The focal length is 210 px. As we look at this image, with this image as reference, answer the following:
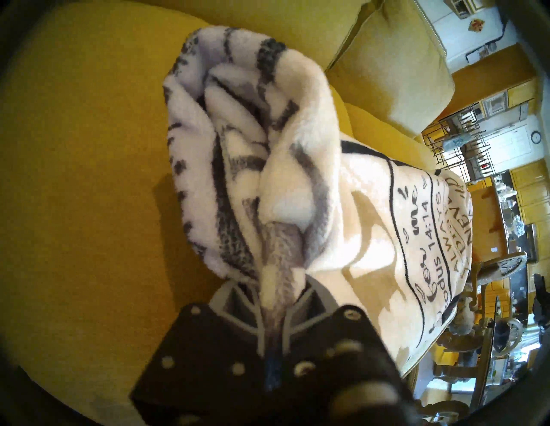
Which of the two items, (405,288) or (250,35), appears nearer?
(250,35)

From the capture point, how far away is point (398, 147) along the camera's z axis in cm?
55.1

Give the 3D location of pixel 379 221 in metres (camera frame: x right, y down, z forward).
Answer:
(0.128, 0.009, 0.248)

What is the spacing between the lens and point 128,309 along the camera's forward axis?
12.9cm

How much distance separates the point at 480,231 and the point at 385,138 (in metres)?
3.928

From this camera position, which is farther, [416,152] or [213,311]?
[416,152]

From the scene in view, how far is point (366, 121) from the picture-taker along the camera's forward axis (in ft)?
1.615

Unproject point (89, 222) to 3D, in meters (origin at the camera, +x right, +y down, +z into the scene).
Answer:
(-0.128, 0.006, 0.126)

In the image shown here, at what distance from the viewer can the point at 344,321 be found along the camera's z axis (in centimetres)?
7.3

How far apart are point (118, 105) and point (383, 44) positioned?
0.592 m

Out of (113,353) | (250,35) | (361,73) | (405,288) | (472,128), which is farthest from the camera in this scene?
(472,128)

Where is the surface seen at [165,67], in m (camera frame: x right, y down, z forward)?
(-0.110, -0.147, 0.185)

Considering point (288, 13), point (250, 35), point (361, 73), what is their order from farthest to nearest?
point (361, 73), point (288, 13), point (250, 35)

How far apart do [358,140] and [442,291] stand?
13.53 inches

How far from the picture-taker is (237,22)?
0.955ft

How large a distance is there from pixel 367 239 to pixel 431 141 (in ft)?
13.801

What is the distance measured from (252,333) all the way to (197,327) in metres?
0.019

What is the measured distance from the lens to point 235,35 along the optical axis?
0.083 m

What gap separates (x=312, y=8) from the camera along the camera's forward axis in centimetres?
31.3

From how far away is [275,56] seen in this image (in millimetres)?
84

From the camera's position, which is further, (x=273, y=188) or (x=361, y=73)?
(x=361, y=73)

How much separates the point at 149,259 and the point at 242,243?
9.7 centimetres

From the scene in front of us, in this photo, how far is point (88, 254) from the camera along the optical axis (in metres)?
0.122
